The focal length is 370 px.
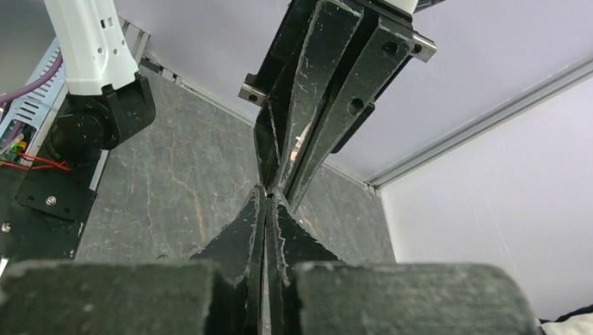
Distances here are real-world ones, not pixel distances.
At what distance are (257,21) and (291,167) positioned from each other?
559mm

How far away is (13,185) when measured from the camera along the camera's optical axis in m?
0.396

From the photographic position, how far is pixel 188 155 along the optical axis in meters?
0.614

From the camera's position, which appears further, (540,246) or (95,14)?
(540,246)

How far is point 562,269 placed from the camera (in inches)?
28.20

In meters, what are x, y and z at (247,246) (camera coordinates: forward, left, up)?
(0.087, 0.012, -0.018)

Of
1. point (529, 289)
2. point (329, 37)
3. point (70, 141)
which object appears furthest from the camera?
point (529, 289)

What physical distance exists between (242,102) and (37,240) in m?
0.508

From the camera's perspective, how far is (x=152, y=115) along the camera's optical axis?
0.431m

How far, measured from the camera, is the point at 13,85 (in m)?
0.453

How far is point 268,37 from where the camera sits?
2.309ft

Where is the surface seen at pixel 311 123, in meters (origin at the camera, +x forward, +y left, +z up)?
(0.194, -0.007, 0.023)

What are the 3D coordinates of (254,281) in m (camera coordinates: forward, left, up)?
(0.063, 0.007, -0.019)

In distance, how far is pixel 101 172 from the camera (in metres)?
0.488

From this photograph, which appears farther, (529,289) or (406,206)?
(406,206)

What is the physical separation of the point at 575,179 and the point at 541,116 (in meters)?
0.162

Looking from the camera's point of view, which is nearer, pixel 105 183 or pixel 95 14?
pixel 95 14

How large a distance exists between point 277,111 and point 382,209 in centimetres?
83.8

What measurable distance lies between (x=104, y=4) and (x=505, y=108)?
0.856 meters

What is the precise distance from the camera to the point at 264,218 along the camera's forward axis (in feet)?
0.360

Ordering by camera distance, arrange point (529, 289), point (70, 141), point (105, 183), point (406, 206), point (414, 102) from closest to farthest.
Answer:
point (70, 141) < point (105, 183) < point (529, 289) < point (414, 102) < point (406, 206)

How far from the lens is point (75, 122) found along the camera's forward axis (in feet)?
1.261

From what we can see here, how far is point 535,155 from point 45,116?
91.4 centimetres
